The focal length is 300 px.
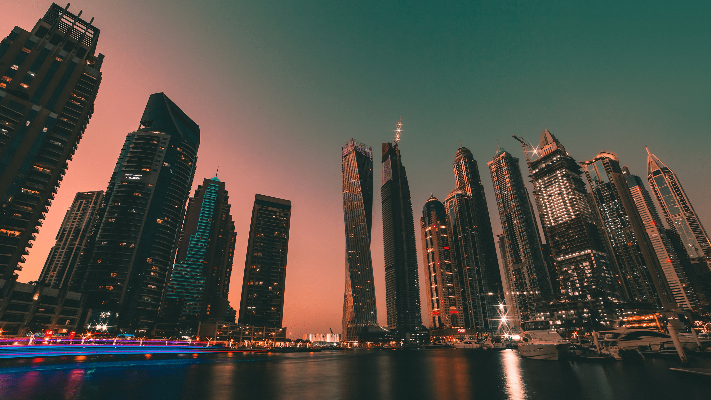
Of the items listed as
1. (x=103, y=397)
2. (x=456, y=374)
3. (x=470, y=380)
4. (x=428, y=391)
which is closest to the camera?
(x=103, y=397)

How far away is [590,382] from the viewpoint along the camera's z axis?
49.2 m

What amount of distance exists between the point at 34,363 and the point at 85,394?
172 ft

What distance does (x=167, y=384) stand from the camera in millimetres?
48062

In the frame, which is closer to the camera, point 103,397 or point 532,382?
point 103,397

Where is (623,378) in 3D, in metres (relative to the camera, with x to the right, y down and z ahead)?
(45.74, 30.52, 51.84)

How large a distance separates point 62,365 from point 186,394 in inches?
1992

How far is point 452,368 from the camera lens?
79375 mm

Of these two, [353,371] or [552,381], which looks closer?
[552,381]

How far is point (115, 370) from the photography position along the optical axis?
6494 centimetres

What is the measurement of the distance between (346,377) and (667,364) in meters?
74.0

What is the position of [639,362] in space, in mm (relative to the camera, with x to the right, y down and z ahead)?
(71000, 40701, 76062)

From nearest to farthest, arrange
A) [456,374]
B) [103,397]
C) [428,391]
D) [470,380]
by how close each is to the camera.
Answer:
1. [103,397]
2. [428,391]
3. [470,380]
4. [456,374]

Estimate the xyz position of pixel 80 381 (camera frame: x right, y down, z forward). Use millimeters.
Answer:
(-42442, 27985, 46906)

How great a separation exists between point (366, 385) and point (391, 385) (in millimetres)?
4161

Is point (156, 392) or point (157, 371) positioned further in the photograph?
point (157, 371)

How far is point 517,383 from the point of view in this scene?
50.5m

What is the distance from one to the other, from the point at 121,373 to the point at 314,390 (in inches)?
1719

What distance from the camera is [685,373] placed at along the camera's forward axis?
5509cm

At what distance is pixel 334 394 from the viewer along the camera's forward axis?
42.3 metres

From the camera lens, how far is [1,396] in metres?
34.3

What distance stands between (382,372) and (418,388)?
2734 centimetres

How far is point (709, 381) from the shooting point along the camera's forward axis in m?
46.2
